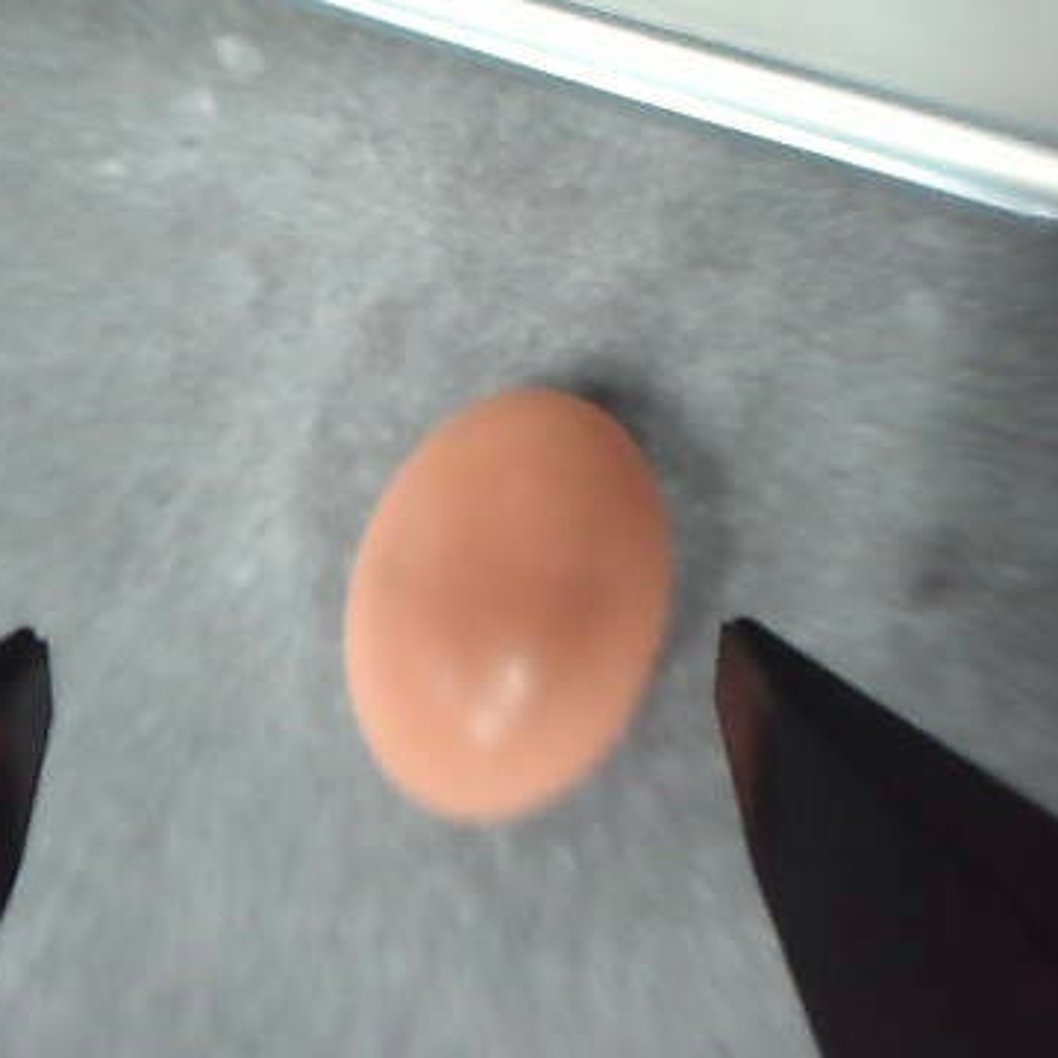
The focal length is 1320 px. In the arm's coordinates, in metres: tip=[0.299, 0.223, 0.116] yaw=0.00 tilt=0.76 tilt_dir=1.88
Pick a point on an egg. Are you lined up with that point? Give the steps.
Egg: at (506, 601)
Going straight down, the gripper lands at: (494, 711)
Gap right in the image ≈ 0.002 m
Gap up in the image ≈ 0.014 m
Image right, in the arm's axes = (cos(yaw), sin(yaw)) = (cos(0.00), sin(0.00)) = (1.000, 0.000)
Image up, in the arm's axes = (-sin(yaw), cos(yaw)) = (0.000, 1.000)
Move = gap right × image right + gap up × image up = 0.002 × (1.000, 0.000) + 0.014 × (0.000, 1.000) = (0.002, 0.014) m
New position = tip + move = (0.299, 0.223) + (0.002, 0.014) = (0.301, 0.237) m
Length of the move = √(0.002² + 0.014²) = 0.014 m
Lined up (within 0.02 m)? 0.014 < 0.02, so yes
